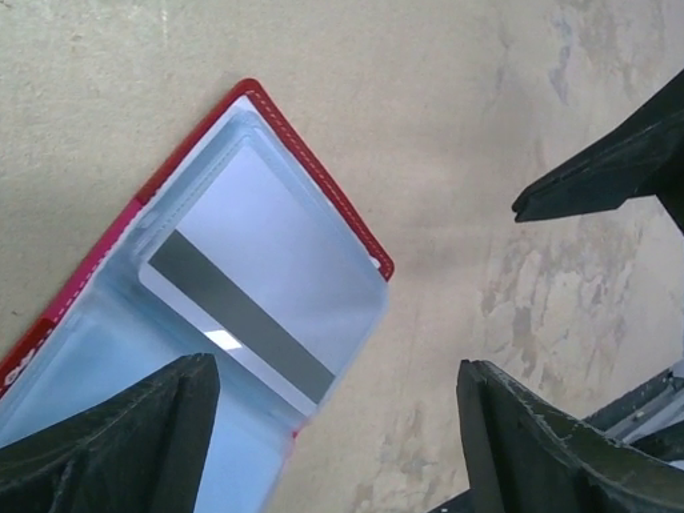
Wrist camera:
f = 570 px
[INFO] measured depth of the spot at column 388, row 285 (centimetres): 23.8
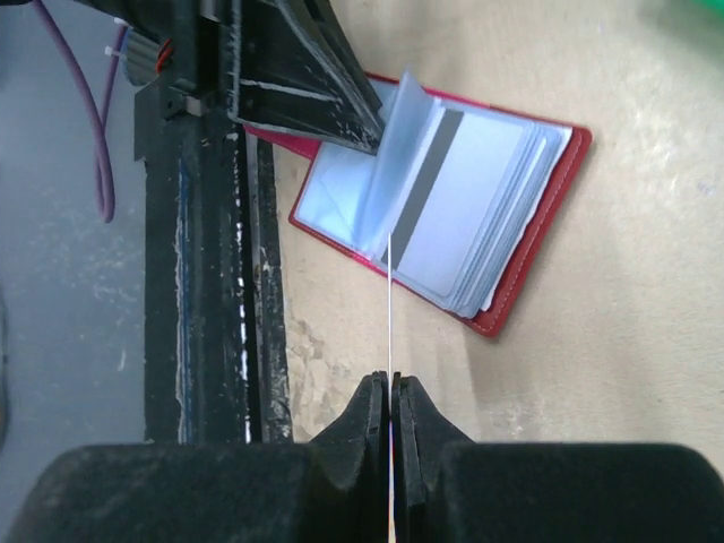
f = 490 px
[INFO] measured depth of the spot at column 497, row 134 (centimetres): 22.6
